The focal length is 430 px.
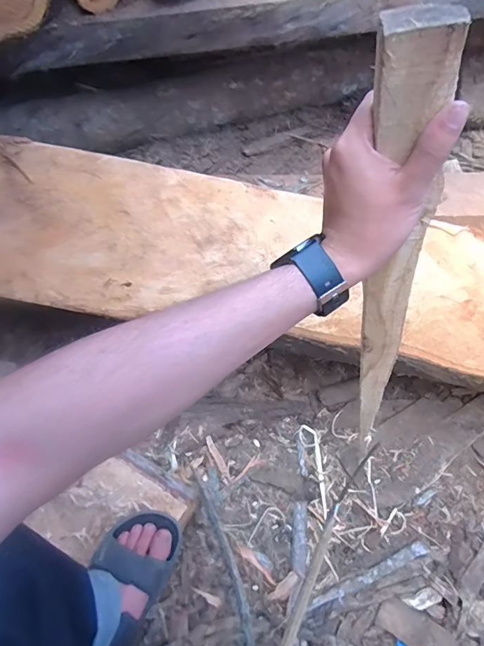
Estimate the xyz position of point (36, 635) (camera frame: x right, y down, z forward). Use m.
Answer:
(-0.132, 0.201, 0.283)

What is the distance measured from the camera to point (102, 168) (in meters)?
0.75

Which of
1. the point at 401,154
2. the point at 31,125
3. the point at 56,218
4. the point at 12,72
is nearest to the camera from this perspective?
the point at 401,154

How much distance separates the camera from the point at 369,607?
783mm

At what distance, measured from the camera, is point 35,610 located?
0.933 ft

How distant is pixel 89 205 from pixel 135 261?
122 mm

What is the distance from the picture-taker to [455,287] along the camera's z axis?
732mm

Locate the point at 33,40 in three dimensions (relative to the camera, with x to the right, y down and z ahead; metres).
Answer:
(-0.468, -0.636, 0.961)

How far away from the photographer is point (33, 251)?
76.0cm

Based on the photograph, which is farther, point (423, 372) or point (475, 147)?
point (475, 147)

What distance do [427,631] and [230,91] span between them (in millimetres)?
1336

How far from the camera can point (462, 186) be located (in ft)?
3.50

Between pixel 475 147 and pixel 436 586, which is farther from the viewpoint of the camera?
pixel 475 147

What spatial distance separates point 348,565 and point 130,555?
435 mm

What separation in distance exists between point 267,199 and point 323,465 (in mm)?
551

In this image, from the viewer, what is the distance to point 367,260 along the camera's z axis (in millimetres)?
296

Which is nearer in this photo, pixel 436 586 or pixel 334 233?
pixel 334 233

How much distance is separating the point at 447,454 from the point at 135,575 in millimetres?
654

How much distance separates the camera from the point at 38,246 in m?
0.76

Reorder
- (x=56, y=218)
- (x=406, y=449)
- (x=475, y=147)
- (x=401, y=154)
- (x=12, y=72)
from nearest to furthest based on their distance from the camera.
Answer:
(x=401, y=154)
(x=56, y=218)
(x=406, y=449)
(x=12, y=72)
(x=475, y=147)

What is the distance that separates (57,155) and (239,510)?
0.75m

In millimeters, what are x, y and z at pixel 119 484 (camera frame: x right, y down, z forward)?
(-195, 255, 691)

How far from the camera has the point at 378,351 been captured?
493 millimetres
